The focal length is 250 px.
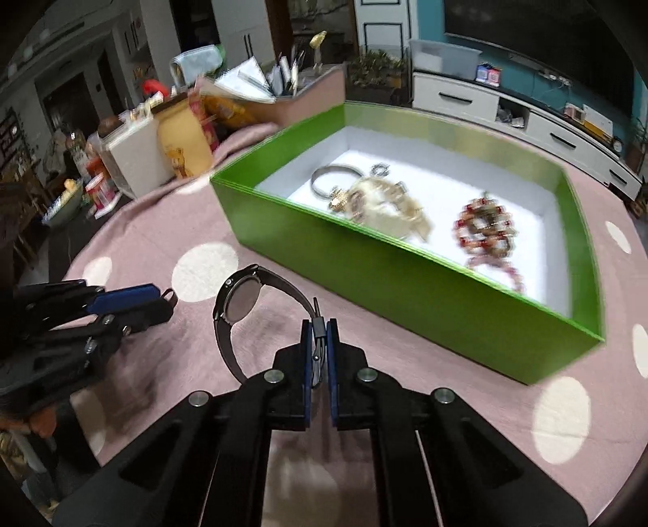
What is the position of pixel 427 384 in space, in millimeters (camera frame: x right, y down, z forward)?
(65, 74, 130)

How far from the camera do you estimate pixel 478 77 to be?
3.412ft

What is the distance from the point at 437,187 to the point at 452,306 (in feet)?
0.61

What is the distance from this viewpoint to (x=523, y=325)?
0.09 metres

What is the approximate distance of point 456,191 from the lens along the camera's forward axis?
240mm

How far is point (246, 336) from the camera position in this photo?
0.545ft

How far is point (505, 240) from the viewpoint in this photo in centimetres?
16.7

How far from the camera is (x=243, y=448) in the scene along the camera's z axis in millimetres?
46

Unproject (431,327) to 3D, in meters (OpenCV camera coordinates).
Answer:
(0.066, 0.038, 0.135)

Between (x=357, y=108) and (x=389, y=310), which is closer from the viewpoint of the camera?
(x=389, y=310)

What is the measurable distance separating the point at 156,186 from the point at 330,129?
30.5 centimetres

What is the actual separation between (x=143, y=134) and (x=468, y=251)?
0.46 m

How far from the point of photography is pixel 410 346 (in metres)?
0.15

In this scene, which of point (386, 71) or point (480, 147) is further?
point (386, 71)

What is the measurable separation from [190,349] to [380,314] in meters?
0.14

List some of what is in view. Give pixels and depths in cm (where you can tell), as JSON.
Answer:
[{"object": "black watch", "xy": [239, 300], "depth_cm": 13.7}, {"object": "green box", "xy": [389, 260], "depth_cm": 11.6}, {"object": "cream watch", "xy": [385, 205]}, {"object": "red bead bracelet", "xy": [484, 225]}, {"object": "silver bangle", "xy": [334, 178]}]

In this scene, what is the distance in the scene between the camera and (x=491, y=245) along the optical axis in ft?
0.56

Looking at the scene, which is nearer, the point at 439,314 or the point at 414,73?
the point at 439,314
